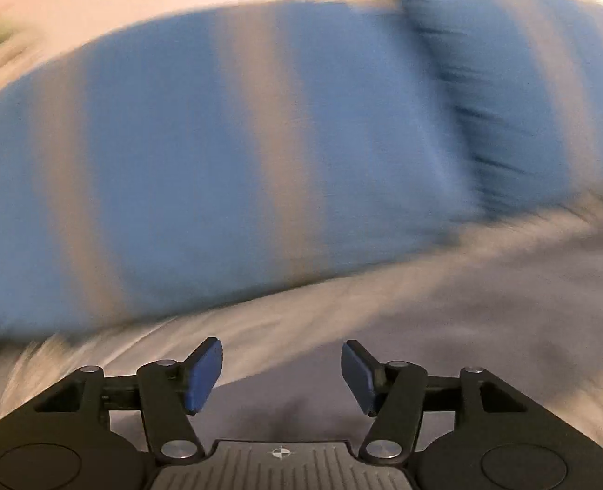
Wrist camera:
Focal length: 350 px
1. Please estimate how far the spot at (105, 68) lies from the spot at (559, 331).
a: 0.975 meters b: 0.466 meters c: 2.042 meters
b
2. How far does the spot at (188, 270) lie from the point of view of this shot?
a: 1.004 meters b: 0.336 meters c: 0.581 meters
b
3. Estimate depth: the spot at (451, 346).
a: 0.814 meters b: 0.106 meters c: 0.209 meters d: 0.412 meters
c
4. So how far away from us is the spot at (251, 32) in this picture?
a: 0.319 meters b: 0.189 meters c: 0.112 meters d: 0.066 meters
a
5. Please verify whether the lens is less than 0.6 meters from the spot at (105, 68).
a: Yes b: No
a
